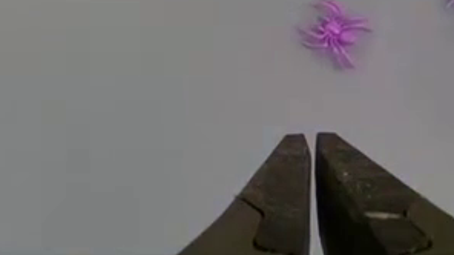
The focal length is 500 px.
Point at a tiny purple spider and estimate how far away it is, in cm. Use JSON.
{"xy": [328, 36], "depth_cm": 22.2}
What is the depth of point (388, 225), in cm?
6.6
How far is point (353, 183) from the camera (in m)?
0.080
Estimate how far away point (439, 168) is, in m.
0.231
